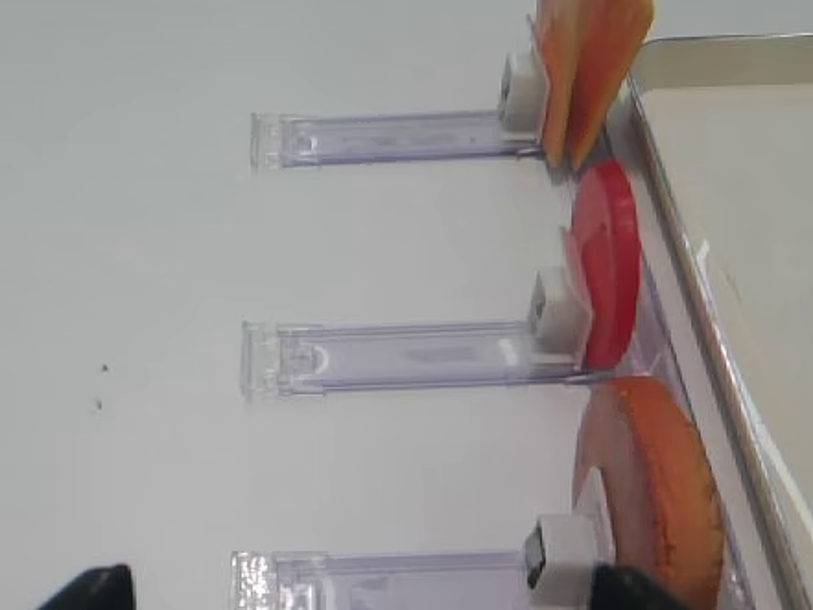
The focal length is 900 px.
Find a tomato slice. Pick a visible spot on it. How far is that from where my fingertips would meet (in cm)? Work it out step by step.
Where the fingertips would meet: pixel (362, 600), depth ≈ 12.1 cm
Tomato slice: pixel (603, 229), depth ≈ 34.8 cm
Forward = object depth - fingertip depth = 34.8 - 12.1 = 22.7 cm
Right of the fingertips ≈ 9.5 cm
Down from the fingertips ≈ -9.1 cm
Total distance = sqrt(forward^2 + right^2 + down^2) = sqrt(22.7^2 + 9.5^2 + (-9.1)^2) = 26.2 cm
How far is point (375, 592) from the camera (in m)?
0.335
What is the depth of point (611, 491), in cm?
28.3
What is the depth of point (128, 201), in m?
0.463
